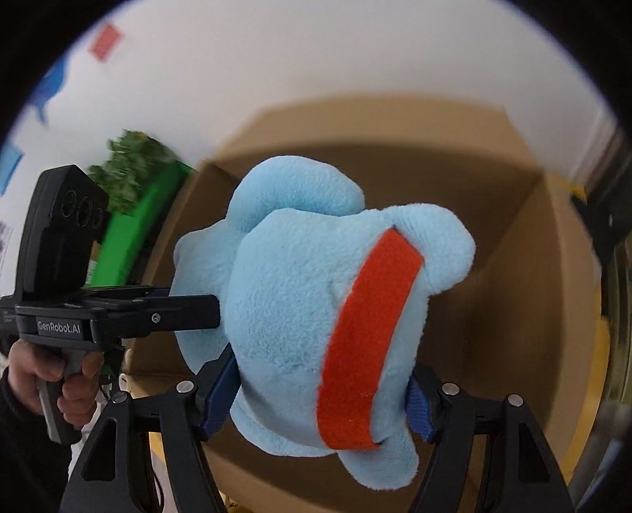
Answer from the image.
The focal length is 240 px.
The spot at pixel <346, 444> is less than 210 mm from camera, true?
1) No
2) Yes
2
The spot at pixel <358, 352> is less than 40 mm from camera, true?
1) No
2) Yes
1
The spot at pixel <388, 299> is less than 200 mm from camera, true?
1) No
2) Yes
2
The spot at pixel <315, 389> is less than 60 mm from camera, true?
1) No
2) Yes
1
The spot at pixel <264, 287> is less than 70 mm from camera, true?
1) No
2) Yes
1
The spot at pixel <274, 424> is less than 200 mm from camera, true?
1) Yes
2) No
1
